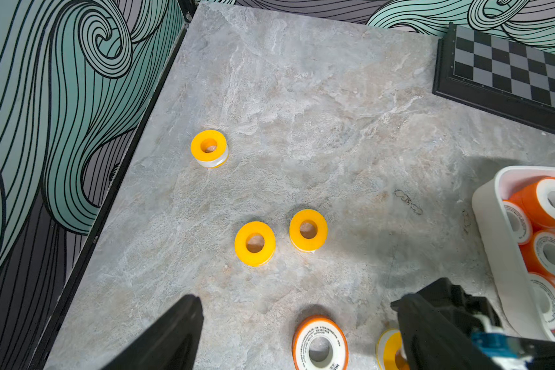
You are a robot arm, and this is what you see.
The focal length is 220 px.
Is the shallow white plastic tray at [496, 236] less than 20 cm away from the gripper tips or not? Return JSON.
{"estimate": false}
